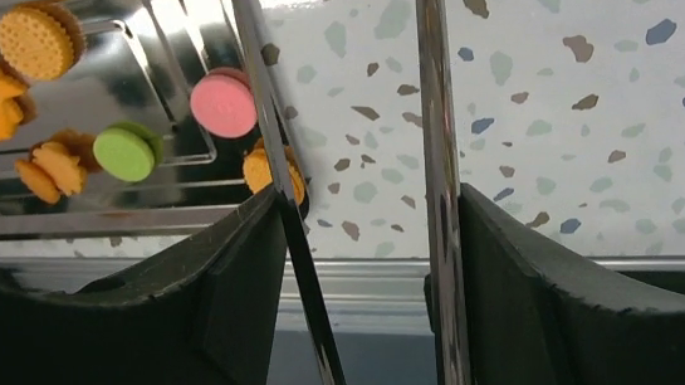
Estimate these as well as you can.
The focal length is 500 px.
> Sliding the steel tray @ (151, 11) straight sideways out of the frame, which way is the longer trip, right or left? Return JSON.
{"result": "right"}
> Does the left side of the frame lie nearer to the pink disc @ (223, 106) than the right side does? Return JSON.
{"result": "yes"}
